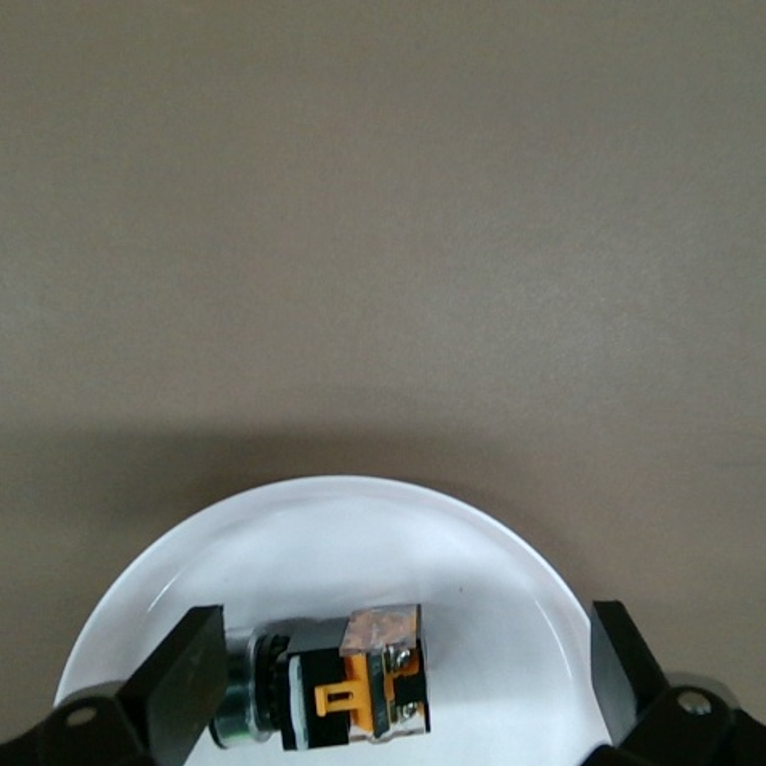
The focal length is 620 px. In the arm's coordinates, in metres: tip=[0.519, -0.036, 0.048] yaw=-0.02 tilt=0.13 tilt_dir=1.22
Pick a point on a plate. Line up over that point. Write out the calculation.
Plate: at (318, 546)
Going straight down, the gripper lands at: (409, 562)
Offset right in the picture ~ -0.030 m
Offset up in the picture ~ 0.006 m
Picture right, in the arm's axes = (cos(yaw), sin(yaw)) = (cos(-0.02), sin(-0.02)) = (1.000, -0.020)
Picture up, in the arm's axes = (-sin(yaw), cos(yaw)) = (0.020, 1.000)
Move = offset right * picture right + offset up * picture up = -0.030 * (1.000, -0.020) + 0.006 * (0.020, 1.000) = (-0.030, 0.007) m
New position = tip + move = (0.519, -0.036) + (-0.030, 0.007) = (0.489, -0.029) m
Length of the move = sqrt((-0.030)**2 + 0.007**2) = 0.031 m
Lined up before the move (within 0.02 m)? 0.031 >= 0.02, so no
